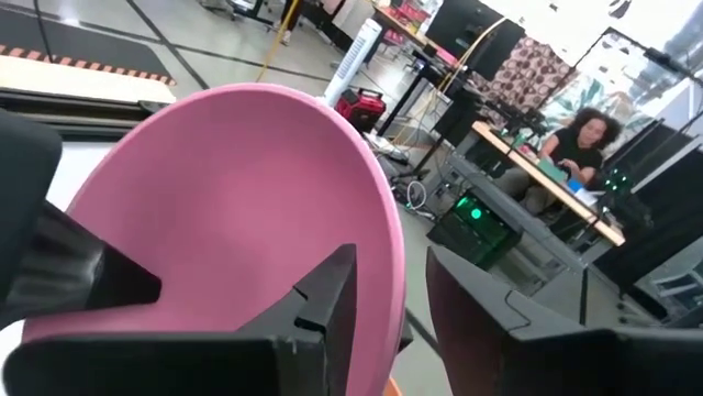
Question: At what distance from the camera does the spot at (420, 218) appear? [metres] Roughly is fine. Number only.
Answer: 2.7

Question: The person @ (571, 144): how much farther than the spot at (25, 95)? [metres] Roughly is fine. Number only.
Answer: 2.4

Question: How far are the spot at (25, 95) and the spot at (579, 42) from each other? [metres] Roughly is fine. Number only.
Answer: 4.2

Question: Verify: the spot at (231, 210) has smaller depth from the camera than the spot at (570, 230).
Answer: yes

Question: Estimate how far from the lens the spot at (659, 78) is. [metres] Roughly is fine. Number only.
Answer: 3.2

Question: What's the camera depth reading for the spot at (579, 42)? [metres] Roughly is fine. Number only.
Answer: 3.5

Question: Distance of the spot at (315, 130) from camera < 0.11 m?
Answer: no

